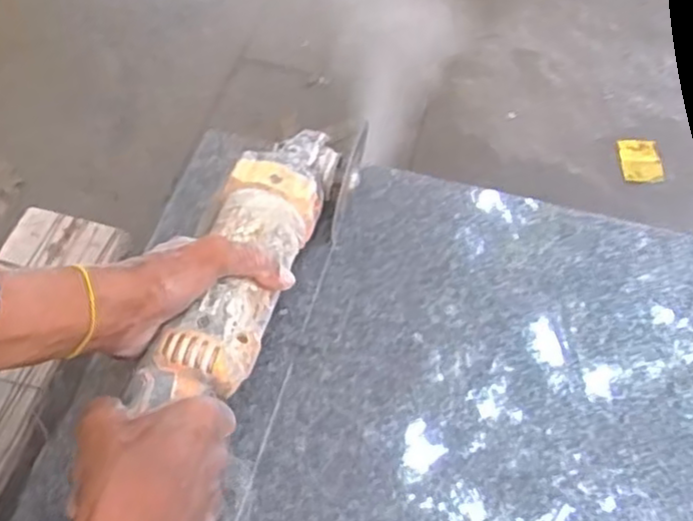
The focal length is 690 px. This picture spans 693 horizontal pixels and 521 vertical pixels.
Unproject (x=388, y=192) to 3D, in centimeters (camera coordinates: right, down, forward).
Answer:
(3.6, -5.9, 60.7)

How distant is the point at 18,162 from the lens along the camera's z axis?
814 mm

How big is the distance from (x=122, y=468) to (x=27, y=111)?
25.58 inches

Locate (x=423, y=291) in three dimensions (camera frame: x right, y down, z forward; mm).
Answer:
(62, 25, 556)

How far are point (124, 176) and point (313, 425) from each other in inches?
17.84

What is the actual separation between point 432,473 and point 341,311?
0.14 metres

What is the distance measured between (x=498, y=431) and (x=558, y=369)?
69mm

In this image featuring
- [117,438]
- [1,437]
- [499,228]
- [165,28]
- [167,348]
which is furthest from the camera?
[165,28]

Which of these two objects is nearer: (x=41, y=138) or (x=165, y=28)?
(x=41, y=138)

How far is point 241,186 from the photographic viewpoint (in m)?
0.52

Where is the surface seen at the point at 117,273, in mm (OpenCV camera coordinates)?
(-135, 7, 410)

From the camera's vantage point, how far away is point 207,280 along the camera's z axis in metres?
0.44

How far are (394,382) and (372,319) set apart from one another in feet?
0.18

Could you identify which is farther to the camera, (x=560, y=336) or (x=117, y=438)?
(x=560, y=336)

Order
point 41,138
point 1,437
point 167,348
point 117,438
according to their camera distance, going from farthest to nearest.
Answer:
point 41,138
point 1,437
point 167,348
point 117,438

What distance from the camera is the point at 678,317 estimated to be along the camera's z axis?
0.54m

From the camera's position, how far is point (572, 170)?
2.705 ft

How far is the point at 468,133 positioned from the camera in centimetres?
85.2

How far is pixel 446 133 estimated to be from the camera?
2.795 ft

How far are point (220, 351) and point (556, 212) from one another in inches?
12.46

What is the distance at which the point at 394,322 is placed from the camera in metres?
0.54

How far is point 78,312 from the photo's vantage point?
15.28 inches
